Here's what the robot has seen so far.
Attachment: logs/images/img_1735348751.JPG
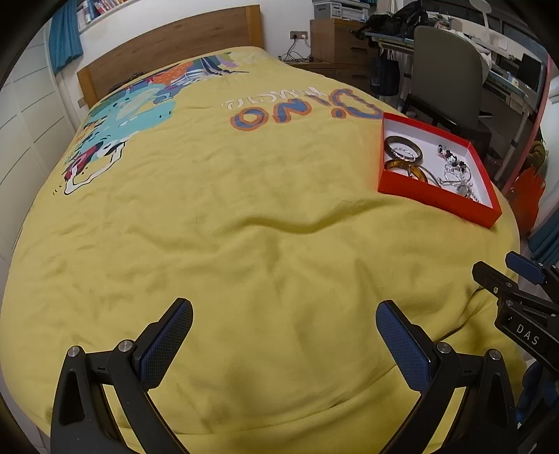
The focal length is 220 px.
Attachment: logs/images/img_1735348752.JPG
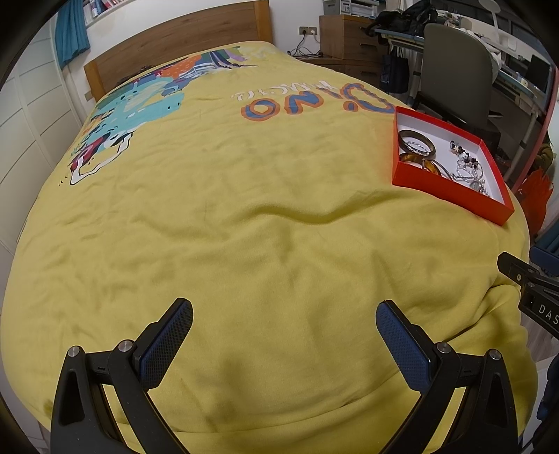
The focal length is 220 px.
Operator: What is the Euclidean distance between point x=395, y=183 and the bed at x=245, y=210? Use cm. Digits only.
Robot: 19.1
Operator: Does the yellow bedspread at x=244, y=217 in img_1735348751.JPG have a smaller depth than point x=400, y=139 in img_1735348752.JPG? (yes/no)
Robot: yes
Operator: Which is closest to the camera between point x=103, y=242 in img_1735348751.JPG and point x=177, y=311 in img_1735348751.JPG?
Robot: point x=177, y=311 in img_1735348751.JPG
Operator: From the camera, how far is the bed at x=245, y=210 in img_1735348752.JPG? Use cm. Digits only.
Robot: 22.7
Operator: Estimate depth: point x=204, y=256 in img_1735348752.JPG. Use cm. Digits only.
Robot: 19.8
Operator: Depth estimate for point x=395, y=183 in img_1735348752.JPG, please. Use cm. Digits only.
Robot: 24.6
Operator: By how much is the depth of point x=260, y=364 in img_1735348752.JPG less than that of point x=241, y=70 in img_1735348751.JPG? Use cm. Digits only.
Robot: 70.1
